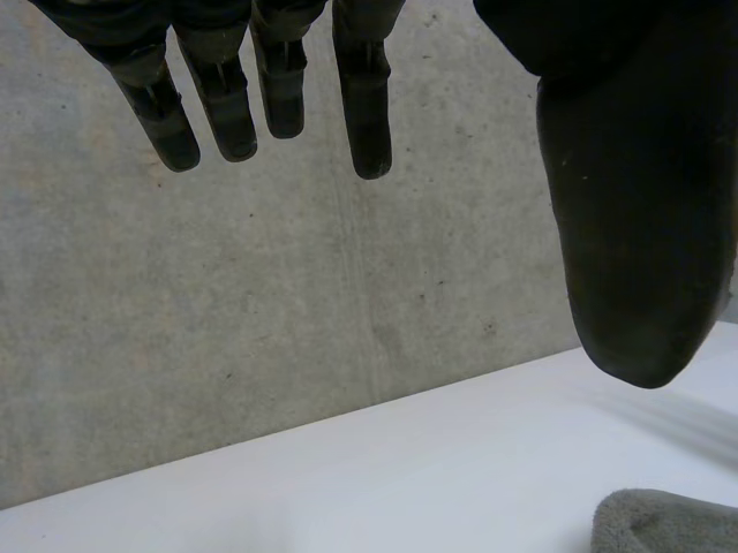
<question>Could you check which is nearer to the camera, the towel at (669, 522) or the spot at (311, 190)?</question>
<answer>The towel at (669, 522)</answer>
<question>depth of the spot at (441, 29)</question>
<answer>Around 69.0 cm</answer>
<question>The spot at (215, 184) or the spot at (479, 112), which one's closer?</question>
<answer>The spot at (215, 184)</answer>
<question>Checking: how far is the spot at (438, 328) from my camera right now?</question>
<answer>Around 73.0 cm</answer>
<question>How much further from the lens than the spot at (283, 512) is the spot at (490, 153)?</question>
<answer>Around 25.3 cm</answer>
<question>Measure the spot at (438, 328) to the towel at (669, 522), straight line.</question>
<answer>Around 42.0 cm</answer>
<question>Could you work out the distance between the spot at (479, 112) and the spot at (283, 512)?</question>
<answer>Around 62.8 cm</answer>
